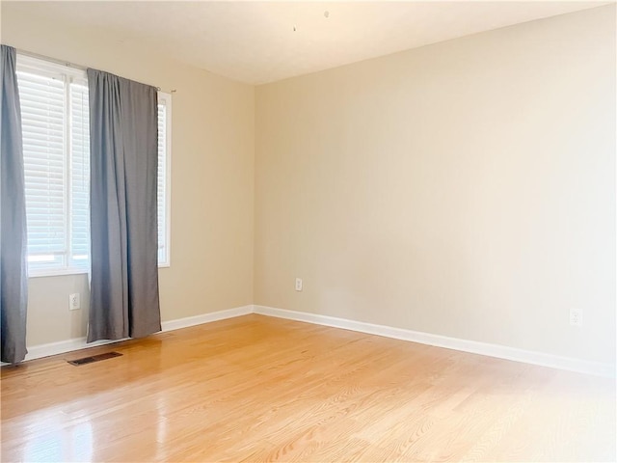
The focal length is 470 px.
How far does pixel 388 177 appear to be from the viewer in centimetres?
416

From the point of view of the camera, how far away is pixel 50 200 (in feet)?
11.4

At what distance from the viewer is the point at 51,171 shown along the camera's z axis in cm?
348

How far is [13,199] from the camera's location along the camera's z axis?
3.17 m

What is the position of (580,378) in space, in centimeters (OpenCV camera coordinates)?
(180, 97, 312)

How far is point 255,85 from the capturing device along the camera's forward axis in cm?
508

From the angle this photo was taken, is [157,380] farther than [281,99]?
No

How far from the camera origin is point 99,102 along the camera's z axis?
3648mm

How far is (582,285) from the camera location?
128 inches

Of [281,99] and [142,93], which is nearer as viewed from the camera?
[142,93]

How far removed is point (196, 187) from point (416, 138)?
2.11 meters

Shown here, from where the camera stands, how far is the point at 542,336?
3.41 m

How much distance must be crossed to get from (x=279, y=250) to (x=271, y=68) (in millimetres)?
1818

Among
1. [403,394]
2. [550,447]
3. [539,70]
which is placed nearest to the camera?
[550,447]

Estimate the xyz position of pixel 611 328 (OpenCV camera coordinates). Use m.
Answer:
(2.02, 0.65, 3.15)

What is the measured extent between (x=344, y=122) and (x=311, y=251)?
4.25 feet

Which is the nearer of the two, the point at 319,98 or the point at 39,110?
the point at 39,110

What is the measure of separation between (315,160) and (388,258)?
1.23 metres

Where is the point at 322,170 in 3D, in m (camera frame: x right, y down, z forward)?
(0.14, -0.60, 4.62)

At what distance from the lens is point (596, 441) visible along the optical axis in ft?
7.25

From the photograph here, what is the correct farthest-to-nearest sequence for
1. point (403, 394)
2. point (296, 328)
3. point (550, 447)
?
point (296, 328)
point (403, 394)
point (550, 447)

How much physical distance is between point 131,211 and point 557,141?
327 cm

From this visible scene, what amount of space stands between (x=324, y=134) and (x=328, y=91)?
41cm
